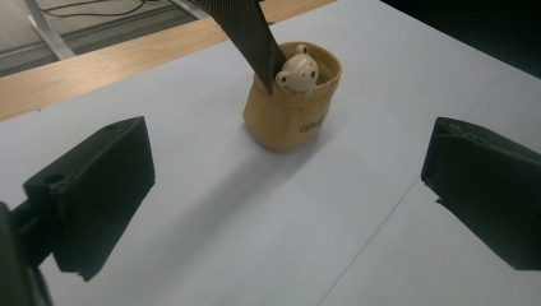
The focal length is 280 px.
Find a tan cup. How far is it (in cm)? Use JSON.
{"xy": [285, 116], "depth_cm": 23.8}
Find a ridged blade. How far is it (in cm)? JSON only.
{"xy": [266, 61], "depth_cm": 18.8}
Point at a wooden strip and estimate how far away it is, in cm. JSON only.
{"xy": [42, 86], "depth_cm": 31.4}
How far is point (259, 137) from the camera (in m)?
0.268
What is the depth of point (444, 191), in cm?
7.7
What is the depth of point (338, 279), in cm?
20.9
